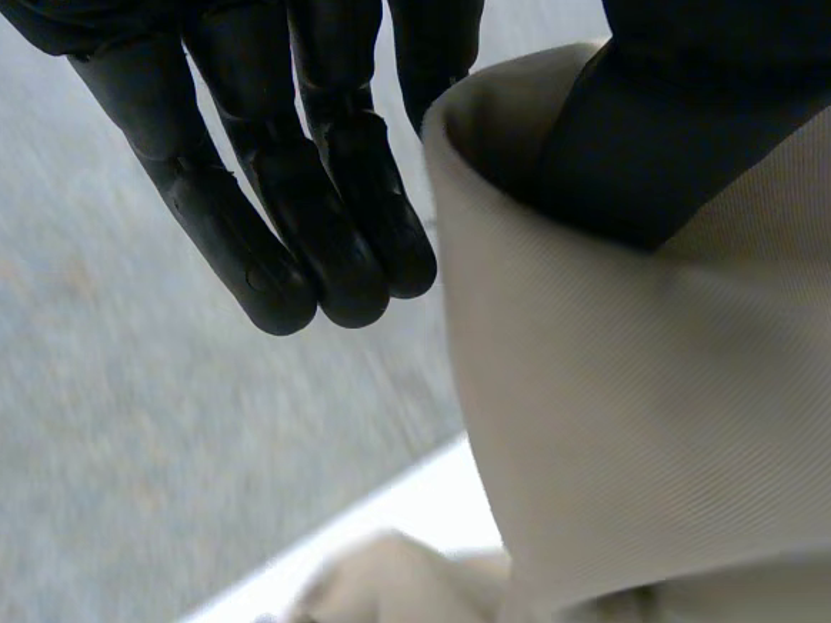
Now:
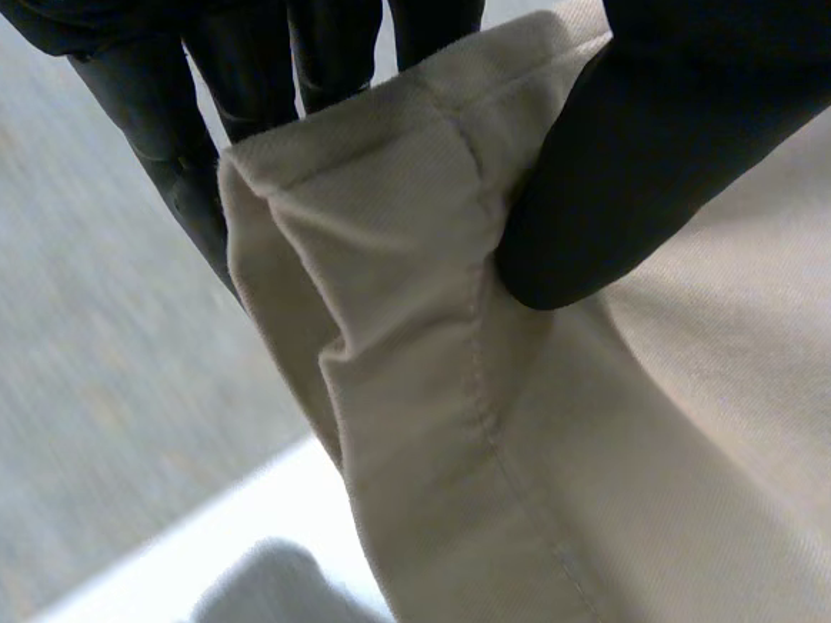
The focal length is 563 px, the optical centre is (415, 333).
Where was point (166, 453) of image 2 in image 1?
[195, 538]
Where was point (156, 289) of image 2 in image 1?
[194, 392]
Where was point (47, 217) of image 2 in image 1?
[110, 334]
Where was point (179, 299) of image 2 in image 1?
[212, 400]
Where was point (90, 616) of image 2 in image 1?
out of view
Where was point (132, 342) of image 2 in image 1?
[171, 438]
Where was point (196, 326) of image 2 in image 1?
[226, 424]
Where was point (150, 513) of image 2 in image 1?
[179, 595]
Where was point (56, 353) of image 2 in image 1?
[108, 448]
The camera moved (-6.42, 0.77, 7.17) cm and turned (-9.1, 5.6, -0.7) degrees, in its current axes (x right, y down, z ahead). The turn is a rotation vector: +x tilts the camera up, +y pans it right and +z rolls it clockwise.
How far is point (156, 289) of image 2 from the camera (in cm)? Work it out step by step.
In image 1: (194, 392)
Lens distortion: small
With the camera's turn undone = (194, 392) rotated by (9.1, -5.6, 0.7) degrees = (128, 300)
Shift in x = 128 − 156 = -28 px
Pixels from centre = 128 − 415 = -287 px
Depth = (focal length × move right − pixels from centre × move ahead) / shift = (563 × (-6.42) − (-287) × 7.17) / (-28) = (-3614.46 − (-2057.79)) / (-28) = -1556.67 / (-28) = 55.6 cm
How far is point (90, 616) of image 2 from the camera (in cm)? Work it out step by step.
In image 1: out of view, so can't triangulate
Depth by eye ≈ 54.1 cm
